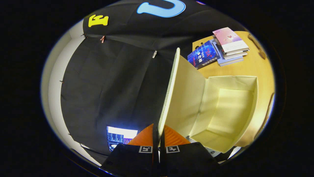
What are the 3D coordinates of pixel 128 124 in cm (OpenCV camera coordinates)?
(-34.8, 42.7, 80.0)

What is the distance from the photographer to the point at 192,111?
228 mm

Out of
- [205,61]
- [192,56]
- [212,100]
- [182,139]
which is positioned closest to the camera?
[182,139]

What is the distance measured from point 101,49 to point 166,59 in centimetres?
82.6

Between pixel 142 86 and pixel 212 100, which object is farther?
pixel 142 86

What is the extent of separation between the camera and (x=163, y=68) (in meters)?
0.905

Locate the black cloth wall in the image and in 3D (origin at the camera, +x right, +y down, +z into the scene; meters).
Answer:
(110, 81), at (-0.497, -0.123, 0.714)

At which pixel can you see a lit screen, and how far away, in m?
(120, 139), 0.684 m

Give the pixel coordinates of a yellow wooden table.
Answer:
(255, 66)

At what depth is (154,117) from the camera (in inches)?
35.73

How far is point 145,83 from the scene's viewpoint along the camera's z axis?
847mm

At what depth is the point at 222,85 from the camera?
0.269 m

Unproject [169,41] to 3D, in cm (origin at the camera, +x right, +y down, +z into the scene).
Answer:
(10.8, -61.1, 70.4)

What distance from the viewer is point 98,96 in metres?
0.672

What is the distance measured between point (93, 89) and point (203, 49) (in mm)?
1069

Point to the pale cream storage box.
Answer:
[229,110]

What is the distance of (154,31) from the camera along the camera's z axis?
0.561 m

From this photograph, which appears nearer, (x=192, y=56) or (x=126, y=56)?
(x=192, y=56)

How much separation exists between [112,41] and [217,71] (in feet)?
3.583

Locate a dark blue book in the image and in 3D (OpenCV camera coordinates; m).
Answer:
[203, 54], at (0.291, -0.277, 0.416)

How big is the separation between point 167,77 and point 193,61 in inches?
17.60

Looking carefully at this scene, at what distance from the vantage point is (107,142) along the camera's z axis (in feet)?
2.052
